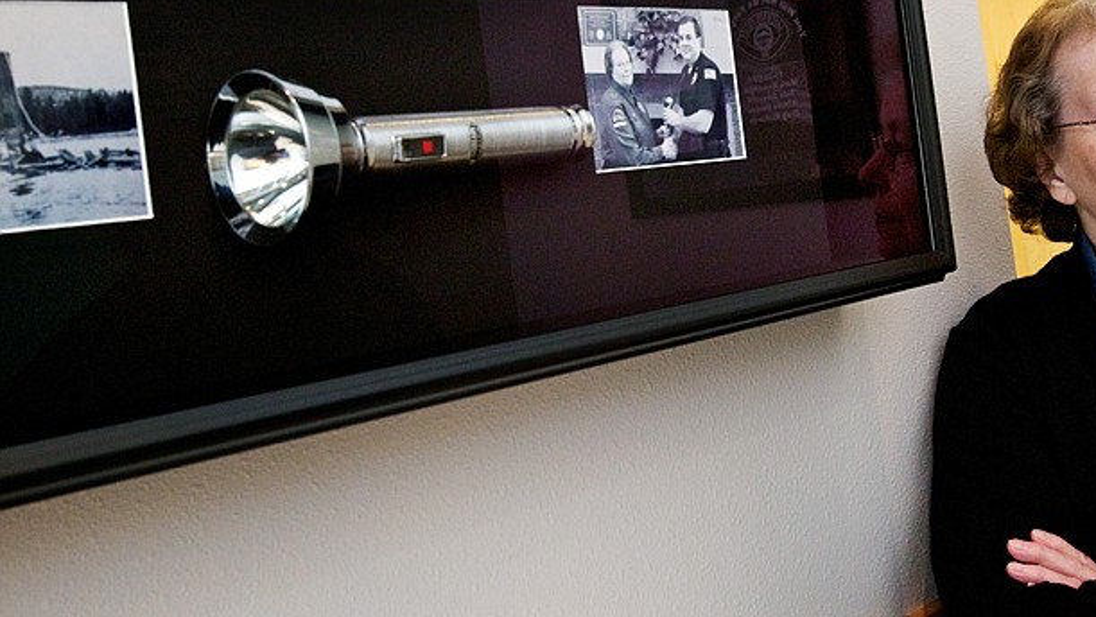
Give the true size of the flashlight lens @ (268, 158) along its longest axis.
[A] 44 millimetres [B] 72 millimetres
Answer: B
Planning a pinch grasp on the black and white photograph @ (661, 86): how wide is it?
[A] 180 millimetres [B] 115 millimetres
Answer: B
Depth reading at the flashlight lens @ (268, 158)?
[A] 466 millimetres [B] 230 millimetres [C] 113 millimetres [D] 946 millimetres
Answer: D
What is the true length of the flashlight @ (332, 146), not its size in pixels?
[A] 204 millimetres [B] 138 millimetres
Answer: A
Which is further into the scene, the flashlight @ (332, 146) or the black and white photograph @ (661, 86)?
[A] the flashlight [B] the black and white photograph
Answer: B
Between the flashlight @ (332, 146) and the flashlight lens @ (268, 158), what's the distance?
[A] 16 millimetres [B] 35 millimetres [C] 7 millimetres [D] 76 millimetres
Answer: B
